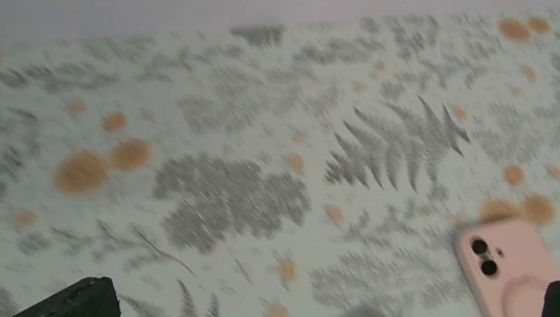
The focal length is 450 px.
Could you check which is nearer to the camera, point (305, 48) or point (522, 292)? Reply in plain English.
That's point (522, 292).
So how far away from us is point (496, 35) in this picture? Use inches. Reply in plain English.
I'd estimate 20.2 inches.
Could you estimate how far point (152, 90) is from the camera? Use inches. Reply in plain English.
Around 17.2 inches.
